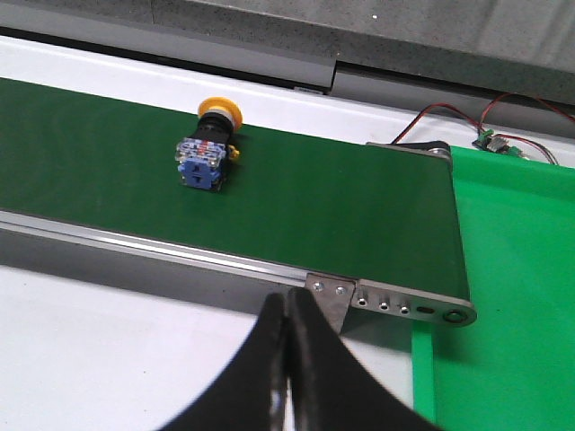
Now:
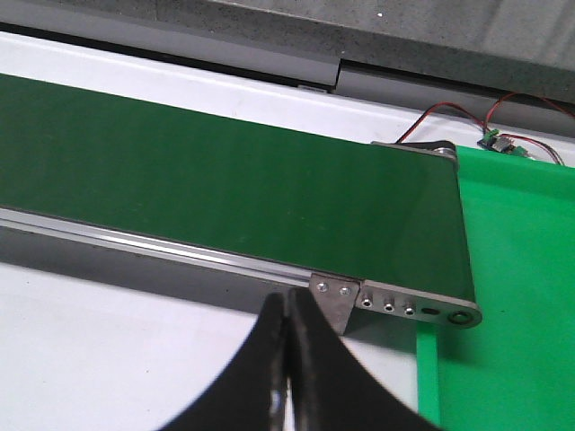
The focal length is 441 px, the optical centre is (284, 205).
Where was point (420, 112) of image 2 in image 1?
[415, 113]
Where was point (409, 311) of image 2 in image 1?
[404, 309]
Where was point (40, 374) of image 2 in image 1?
[38, 376]
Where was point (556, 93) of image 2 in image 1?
[550, 94]
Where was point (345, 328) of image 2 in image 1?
[341, 327]
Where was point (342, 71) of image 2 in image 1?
[338, 73]
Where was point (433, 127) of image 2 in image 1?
[428, 127]
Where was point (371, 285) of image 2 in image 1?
[366, 285]
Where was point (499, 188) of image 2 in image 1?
[494, 188]
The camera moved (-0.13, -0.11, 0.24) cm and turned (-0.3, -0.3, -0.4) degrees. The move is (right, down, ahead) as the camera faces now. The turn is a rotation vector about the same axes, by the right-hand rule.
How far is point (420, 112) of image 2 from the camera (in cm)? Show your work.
Same point in image 1: (415, 113)
Lens distortion: small
Corrected for the turn = (415, 113) rotated by (0.3, 0.3, 0.4) degrees = (418, 111)
Parallax in x = 418 - 420 = -2 px, too small to triangulate
Estimated depth ≈ 56.4 cm
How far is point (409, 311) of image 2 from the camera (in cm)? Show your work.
Same point in image 1: (404, 309)
Lens distortion: small
Corrected for the turn = (404, 309) rotated by (0.3, 0.3, 0.4) degrees = (406, 308)
Parallax in x = 406 - 409 = -3 px, too small to triangulate
Estimated depth ≈ 29.7 cm
